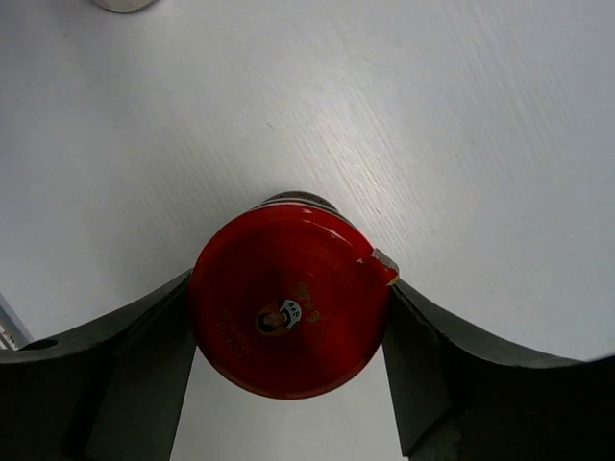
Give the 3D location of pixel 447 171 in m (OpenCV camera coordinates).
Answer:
(0.102, -0.048, 0.276)

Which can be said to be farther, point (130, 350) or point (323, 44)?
point (323, 44)

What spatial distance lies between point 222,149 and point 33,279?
16.6cm

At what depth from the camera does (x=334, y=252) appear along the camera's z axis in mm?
110

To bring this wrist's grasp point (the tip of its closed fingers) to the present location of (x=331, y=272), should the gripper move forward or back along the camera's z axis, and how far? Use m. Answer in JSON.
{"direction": "back", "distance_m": 0.039}

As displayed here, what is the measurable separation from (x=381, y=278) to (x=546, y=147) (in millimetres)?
239

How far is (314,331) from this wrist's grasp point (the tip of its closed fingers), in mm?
39

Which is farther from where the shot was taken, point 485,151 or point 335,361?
point 485,151

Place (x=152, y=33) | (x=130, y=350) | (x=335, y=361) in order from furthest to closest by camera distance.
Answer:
(x=152, y=33) > (x=335, y=361) > (x=130, y=350)

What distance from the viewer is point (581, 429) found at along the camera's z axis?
4.4 centimetres

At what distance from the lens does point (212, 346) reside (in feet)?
0.369

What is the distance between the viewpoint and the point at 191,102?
10.19 inches

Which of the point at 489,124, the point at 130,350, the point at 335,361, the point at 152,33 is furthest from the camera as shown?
the point at 489,124

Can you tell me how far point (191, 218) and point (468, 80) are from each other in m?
0.222

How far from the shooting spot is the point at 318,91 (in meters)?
0.263

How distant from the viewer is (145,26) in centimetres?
25.1

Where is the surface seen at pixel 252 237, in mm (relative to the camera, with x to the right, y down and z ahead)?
(-16, 0, 109)

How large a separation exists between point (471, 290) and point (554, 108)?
0.148 m

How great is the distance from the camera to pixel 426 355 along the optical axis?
9.0cm

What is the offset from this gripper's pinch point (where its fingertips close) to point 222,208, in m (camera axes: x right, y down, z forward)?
(-0.055, -0.036, 0.120)

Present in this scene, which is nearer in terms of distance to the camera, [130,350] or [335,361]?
[130,350]

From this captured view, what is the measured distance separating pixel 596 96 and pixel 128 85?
1.101ft

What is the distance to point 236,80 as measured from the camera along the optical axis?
25.9 centimetres

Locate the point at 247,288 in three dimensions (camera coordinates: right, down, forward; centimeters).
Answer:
(-1.8, 1.5, 11.1)

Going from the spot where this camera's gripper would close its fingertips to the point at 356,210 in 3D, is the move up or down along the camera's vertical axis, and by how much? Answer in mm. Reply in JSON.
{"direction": "up", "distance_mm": 35}

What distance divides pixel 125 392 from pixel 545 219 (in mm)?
304

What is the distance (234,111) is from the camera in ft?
0.858
